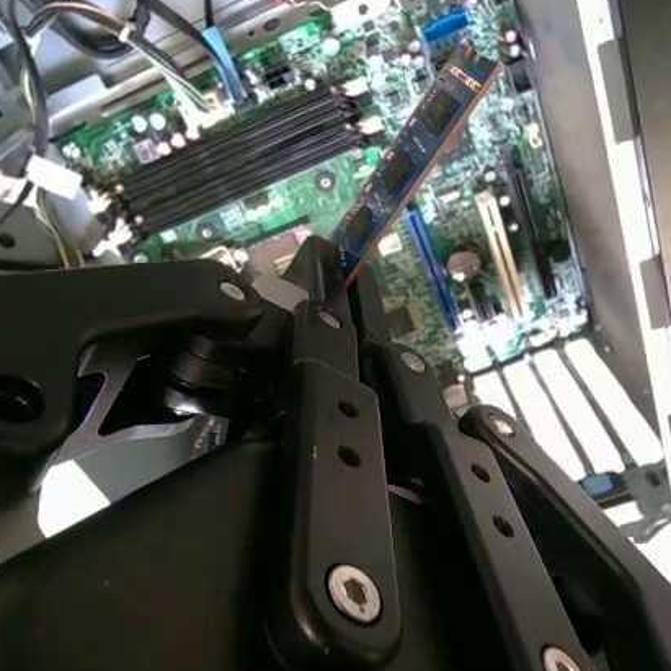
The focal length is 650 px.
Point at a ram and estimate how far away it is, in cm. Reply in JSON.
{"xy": [415, 155], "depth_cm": 14.4}
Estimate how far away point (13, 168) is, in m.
0.333
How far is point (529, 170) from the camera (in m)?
0.360
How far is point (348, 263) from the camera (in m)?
0.147
